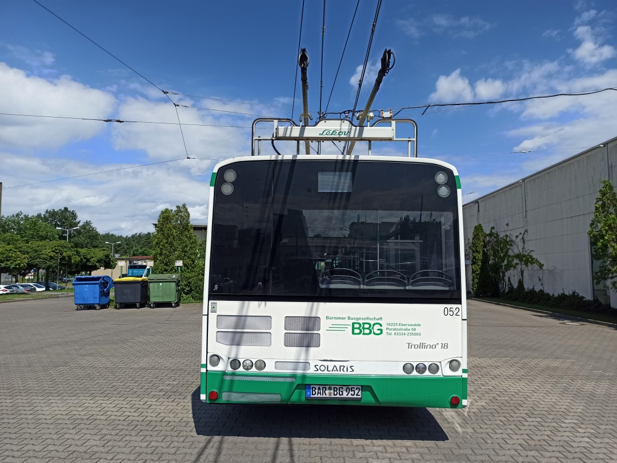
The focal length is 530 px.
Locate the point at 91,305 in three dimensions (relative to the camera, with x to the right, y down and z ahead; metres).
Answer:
(-10.61, 3.63, 25.86)

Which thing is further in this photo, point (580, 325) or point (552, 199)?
point (552, 199)

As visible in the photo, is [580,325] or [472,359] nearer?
[472,359]

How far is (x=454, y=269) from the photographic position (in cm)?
517

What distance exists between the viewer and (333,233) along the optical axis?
5.22 metres

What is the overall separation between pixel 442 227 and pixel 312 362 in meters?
1.83

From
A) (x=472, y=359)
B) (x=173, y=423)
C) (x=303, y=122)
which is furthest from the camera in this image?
(x=472, y=359)

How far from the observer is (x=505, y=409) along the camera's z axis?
6703 millimetres

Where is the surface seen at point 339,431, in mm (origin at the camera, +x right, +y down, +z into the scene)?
(326, 2132, 5648)

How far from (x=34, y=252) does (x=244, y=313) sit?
50.0 meters

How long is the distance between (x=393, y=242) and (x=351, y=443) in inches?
79.4

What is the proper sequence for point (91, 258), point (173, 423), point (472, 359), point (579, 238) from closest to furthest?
point (173, 423) < point (472, 359) < point (579, 238) < point (91, 258)

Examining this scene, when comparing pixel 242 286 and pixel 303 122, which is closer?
pixel 242 286

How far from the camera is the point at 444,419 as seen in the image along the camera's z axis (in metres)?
6.26

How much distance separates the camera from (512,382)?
8.36 meters

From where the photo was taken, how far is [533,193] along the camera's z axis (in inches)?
1126

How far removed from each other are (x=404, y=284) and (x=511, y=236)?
29.0 m

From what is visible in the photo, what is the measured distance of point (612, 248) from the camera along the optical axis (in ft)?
56.7

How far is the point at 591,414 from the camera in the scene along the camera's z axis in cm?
646

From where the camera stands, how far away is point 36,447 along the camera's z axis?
495 cm

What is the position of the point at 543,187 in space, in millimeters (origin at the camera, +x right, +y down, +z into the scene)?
(12081, -2261, 27219)

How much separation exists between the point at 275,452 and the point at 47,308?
2624cm

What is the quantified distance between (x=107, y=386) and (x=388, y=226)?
16.6 feet
